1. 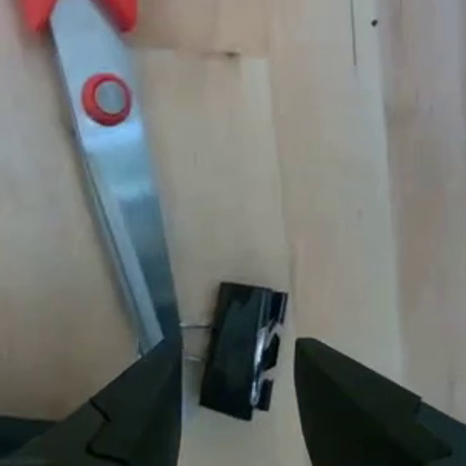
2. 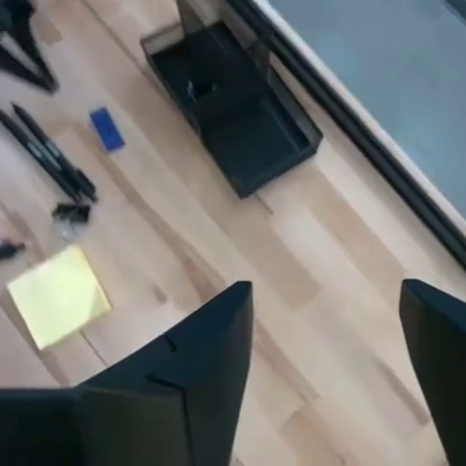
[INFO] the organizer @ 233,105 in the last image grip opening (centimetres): 10.5
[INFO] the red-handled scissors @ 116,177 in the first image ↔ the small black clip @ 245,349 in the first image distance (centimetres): 5.2
